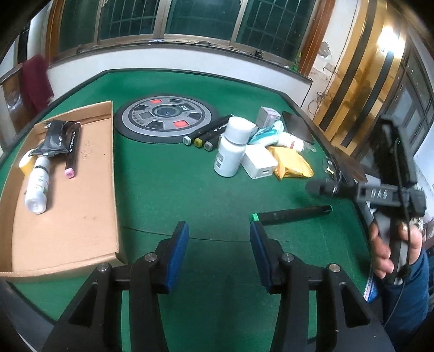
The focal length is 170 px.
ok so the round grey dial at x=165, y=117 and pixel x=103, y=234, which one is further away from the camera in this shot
the round grey dial at x=165, y=117

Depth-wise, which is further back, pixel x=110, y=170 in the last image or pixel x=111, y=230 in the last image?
pixel x=110, y=170 in the last image

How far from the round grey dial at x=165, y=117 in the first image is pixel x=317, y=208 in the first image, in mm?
309 millimetres

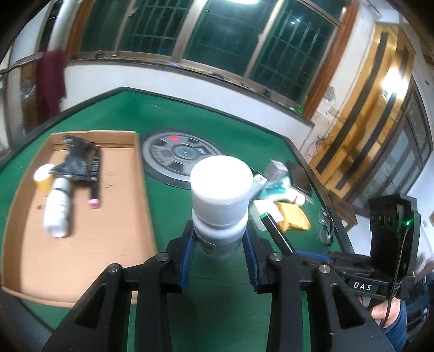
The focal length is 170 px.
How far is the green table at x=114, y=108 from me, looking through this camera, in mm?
417 millimetres

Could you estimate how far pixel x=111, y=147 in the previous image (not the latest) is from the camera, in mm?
173 millimetres

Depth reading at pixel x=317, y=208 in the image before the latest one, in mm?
213 millimetres

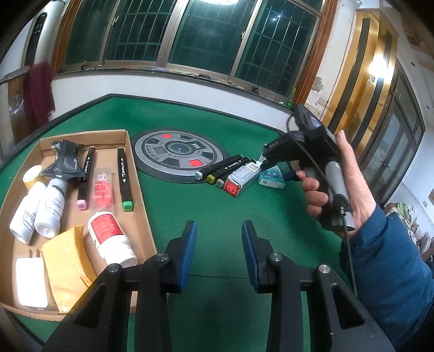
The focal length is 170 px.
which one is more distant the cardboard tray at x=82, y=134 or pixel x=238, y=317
the cardboard tray at x=82, y=134

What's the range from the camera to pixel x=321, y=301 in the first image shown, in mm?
53 millimetres

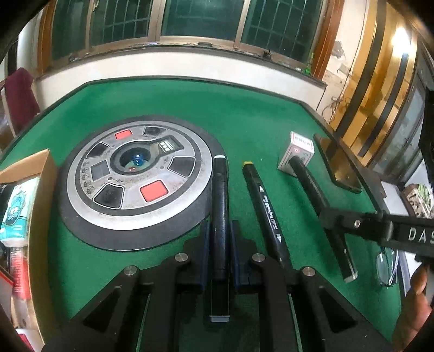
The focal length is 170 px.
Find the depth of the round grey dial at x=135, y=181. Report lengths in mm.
156 millimetres

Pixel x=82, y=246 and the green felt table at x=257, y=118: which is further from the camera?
the green felt table at x=257, y=118

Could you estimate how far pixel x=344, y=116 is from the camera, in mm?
973 millimetres

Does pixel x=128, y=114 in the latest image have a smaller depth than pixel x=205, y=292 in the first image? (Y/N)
N

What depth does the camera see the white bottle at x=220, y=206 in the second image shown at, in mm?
75 millimetres

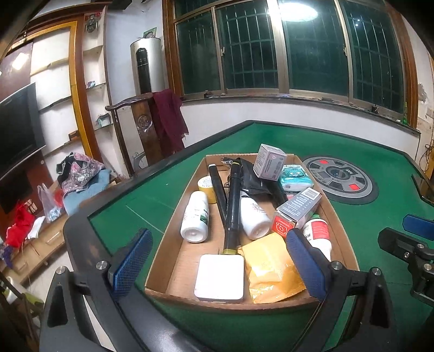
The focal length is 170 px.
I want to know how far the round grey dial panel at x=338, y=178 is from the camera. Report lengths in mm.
266 millimetres

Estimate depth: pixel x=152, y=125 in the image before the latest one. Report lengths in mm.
231 millimetres

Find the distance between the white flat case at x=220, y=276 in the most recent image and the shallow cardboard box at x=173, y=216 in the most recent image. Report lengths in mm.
80 millimetres

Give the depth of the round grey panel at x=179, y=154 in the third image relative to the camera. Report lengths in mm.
316 millimetres

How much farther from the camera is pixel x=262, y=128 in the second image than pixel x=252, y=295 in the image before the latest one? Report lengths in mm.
610 millimetres

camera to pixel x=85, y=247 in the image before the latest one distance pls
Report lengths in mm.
102 millimetres

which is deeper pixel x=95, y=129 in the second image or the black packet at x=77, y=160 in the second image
pixel x=95, y=129 in the second image

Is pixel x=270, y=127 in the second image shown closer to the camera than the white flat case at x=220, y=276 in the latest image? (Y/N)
N

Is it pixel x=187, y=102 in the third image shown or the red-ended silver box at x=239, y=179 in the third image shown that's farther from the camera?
pixel x=187, y=102 in the third image shown

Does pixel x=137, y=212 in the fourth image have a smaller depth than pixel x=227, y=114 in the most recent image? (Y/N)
Y

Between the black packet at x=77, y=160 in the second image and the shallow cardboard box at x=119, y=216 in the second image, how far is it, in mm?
107 millimetres

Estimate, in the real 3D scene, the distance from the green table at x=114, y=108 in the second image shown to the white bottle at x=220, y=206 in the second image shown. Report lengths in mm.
541 millimetres

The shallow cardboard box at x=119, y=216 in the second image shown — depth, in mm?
191 millimetres

